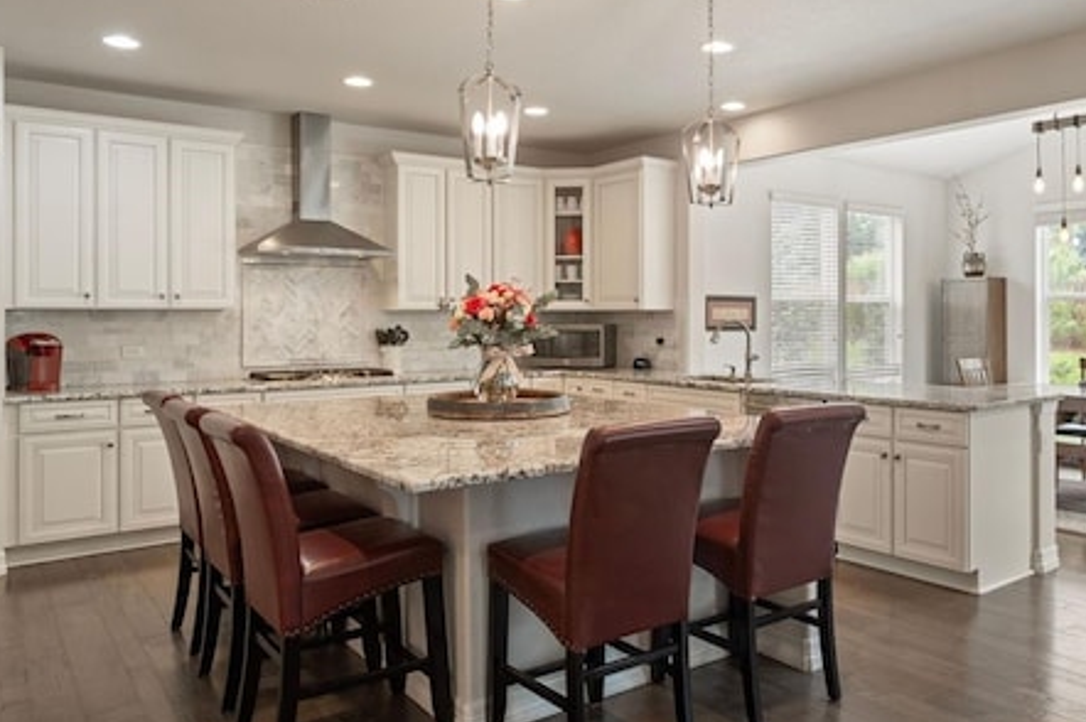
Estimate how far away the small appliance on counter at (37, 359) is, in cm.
499.6
